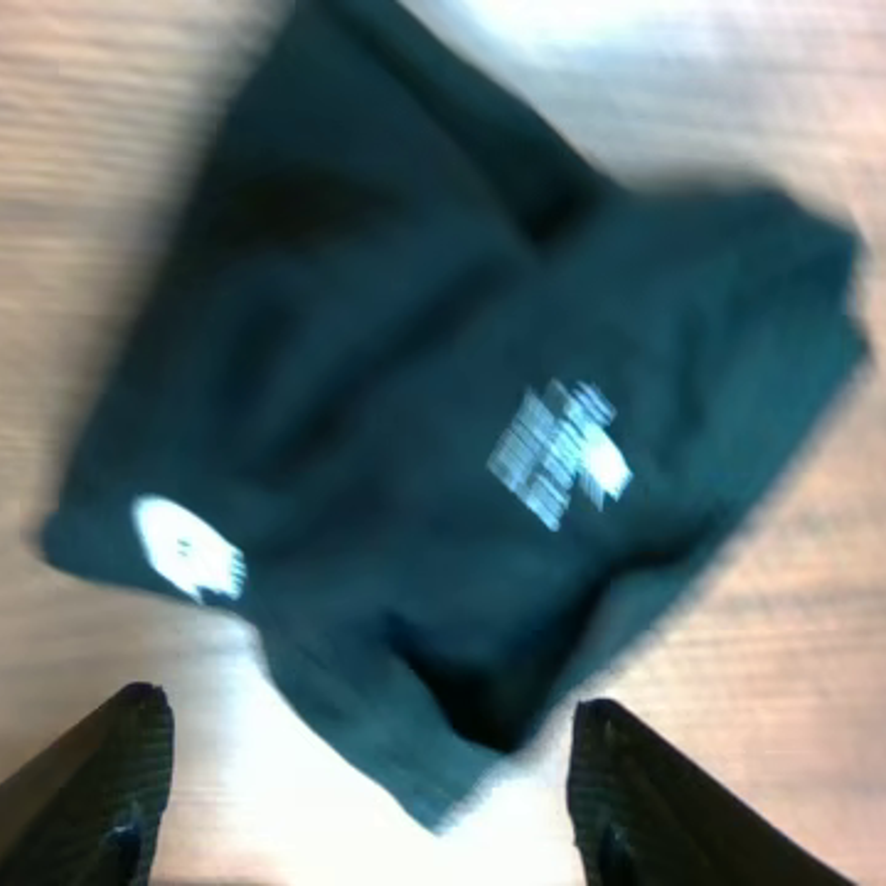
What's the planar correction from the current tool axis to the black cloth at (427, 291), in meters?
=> Right 0.011 m, up 0.027 m.
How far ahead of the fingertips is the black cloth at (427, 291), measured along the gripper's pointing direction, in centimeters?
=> 9.4 cm.
